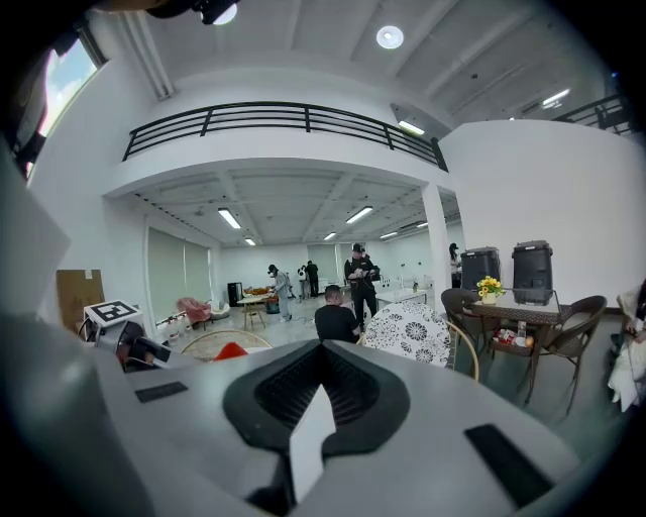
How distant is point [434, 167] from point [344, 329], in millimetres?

about 3275 millimetres

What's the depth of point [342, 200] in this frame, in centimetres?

about 318.1 centimetres

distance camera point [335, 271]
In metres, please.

about 5.538 metres

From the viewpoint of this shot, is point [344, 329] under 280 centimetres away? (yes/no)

yes

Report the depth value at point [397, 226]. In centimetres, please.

about 478.5 centimetres

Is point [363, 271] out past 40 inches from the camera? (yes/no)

yes

